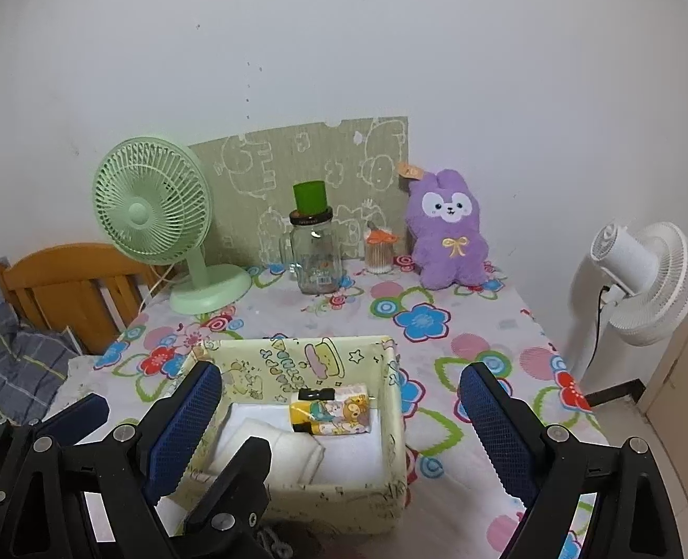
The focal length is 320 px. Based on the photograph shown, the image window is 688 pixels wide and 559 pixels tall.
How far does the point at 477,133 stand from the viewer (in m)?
0.546

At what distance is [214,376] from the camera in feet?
0.349

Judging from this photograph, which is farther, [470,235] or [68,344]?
[68,344]

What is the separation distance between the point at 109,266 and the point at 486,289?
86.6cm

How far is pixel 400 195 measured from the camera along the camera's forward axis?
616 millimetres

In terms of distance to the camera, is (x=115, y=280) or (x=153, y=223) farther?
(x=115, y=280)

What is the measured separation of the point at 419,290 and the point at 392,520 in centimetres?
39.4

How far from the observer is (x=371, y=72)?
1.656ft

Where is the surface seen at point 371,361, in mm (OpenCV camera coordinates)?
(26, 77, 295)

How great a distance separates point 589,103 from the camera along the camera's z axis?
18.85 inches

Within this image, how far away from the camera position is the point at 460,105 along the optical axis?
20.57 inches

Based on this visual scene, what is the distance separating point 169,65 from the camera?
19.13 inches

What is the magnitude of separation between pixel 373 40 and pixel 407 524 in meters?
0.694

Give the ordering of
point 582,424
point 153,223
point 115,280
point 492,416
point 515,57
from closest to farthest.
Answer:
point 492,416 < point 582,424 < point 153,223 < point 515,57 < point 115,280

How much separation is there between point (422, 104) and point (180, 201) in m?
0.455

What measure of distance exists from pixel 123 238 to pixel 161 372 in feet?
0.724

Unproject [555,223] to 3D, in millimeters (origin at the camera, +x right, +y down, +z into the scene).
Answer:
(485, -127, 618)

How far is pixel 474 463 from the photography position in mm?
251

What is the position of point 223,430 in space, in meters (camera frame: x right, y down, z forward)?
(-0.130, 0.164, 0.306)

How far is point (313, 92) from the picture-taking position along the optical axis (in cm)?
52.7

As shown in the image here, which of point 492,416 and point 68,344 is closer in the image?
point 492,416

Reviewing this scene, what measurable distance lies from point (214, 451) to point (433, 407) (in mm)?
236

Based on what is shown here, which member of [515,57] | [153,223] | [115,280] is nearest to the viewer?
[153,223]
